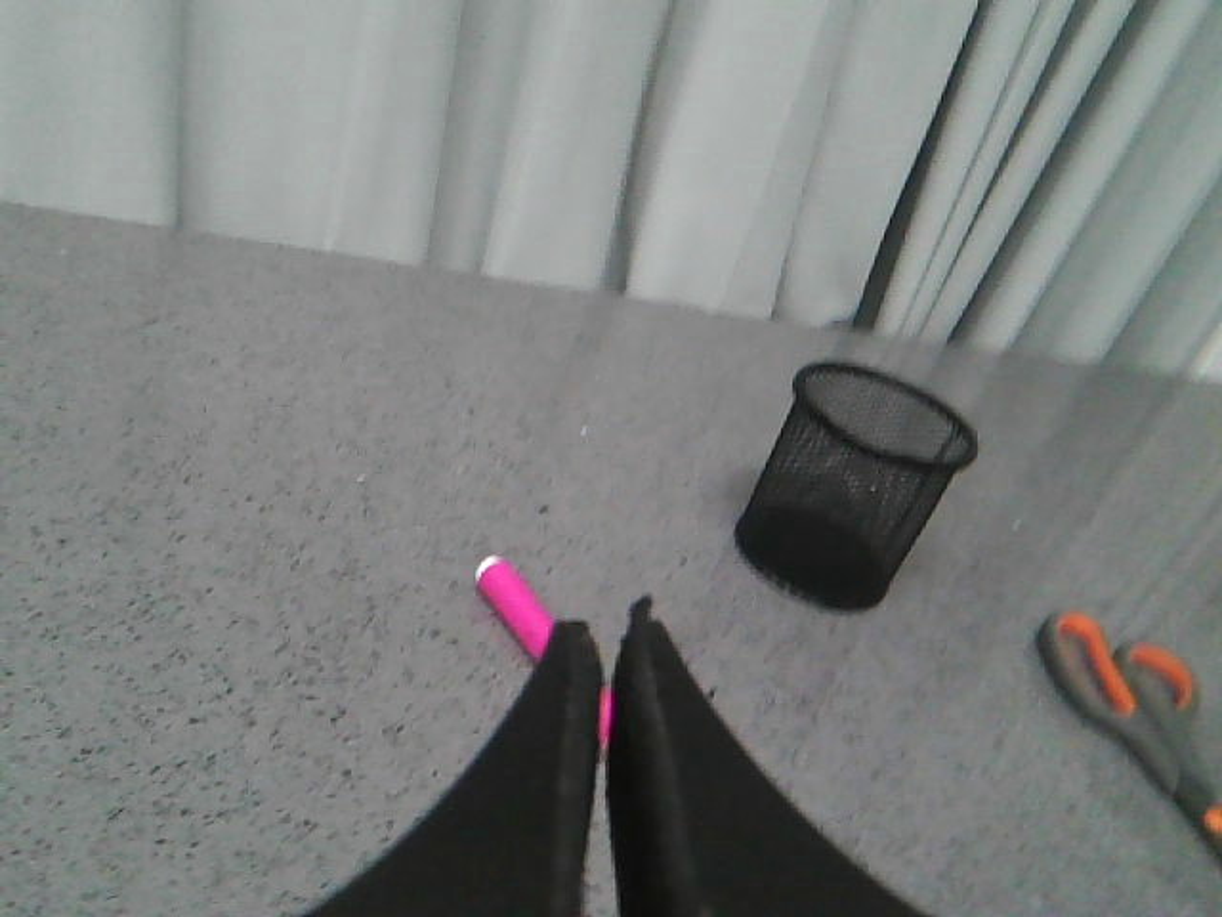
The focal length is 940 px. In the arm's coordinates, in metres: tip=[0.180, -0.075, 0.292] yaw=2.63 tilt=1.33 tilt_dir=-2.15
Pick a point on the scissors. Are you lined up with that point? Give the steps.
Scissors: at (1135, 688)
Where the gripper would land if lowered straight down: below the picture
Offset right in the picture ~ 0.328 m
Offset up in the picture ~ 0.228 m
Picture right, in the arm's axes = (cos(yaw), sin(yaw)) = (cos(2.63), sin(2.63)) = (-0.872, 0.490)
Picture up, in the arm's axes = (-sin(yaw), cos(yaw)) = (-0.490, -0.872)
Move = offset right * picture right + offset up * picture up = 0.328 * (-0.872, 0.490) + 0.228 * (-0.490, -0.872) = (-0.398, -0.038) m
Target = tip + move = (0.180, -0.075) + (-0.398, -0.038) = (-0.218, -0.113) m
Length of the move = sqrt((-0.398)**2 + (-0.038)**2) = 0.400 m
Lined up (within 0.02 m)? 0.400 >= 0.02, so no
